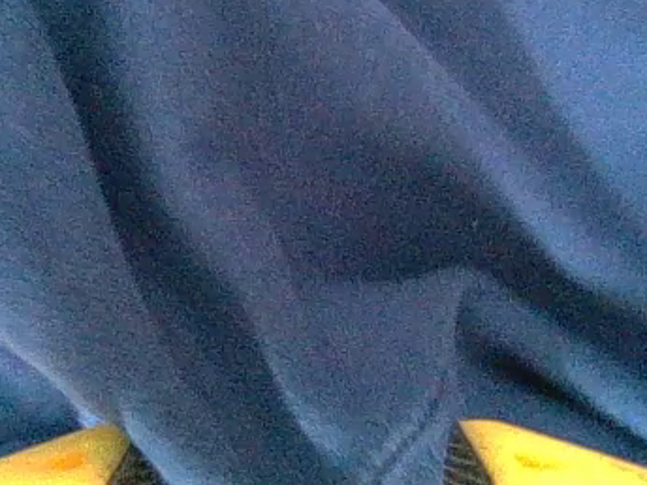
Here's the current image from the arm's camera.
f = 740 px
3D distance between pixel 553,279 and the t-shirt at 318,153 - 6cm
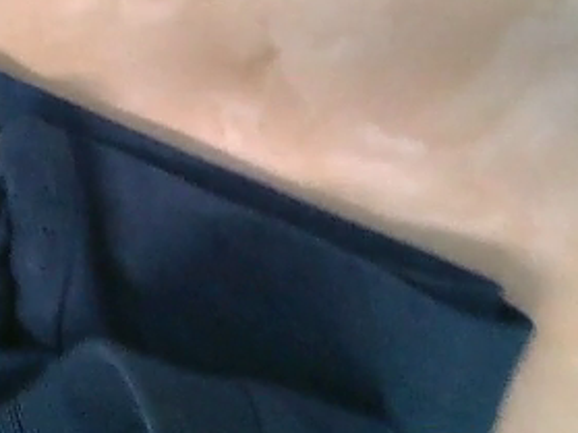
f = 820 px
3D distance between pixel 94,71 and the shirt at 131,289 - 5cm
